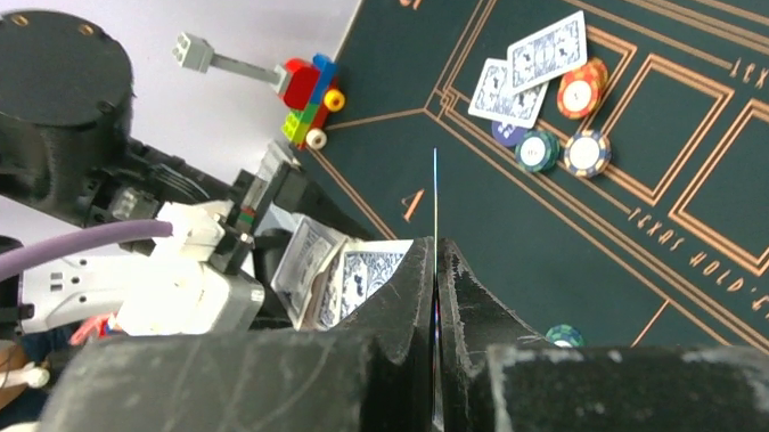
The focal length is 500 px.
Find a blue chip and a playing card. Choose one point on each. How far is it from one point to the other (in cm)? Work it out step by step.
Blue chip: pixel (507, 132), depth ~ 51.5 cm
Playing card: pixel (547, 55), depth ~ 48.9 cm
Difference across the image ~ 8.2 cm
Depth difference = 51.5 - 48.9 = 2.6 cm
Straight-line distance = sqrt(difference across the image**2 + depth difference**2) = sqrt(8.2**2 + 2.6**2) = 8.6 cm
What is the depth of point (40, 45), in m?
0.203
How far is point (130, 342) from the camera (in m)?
0.034
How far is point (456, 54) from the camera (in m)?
0.581
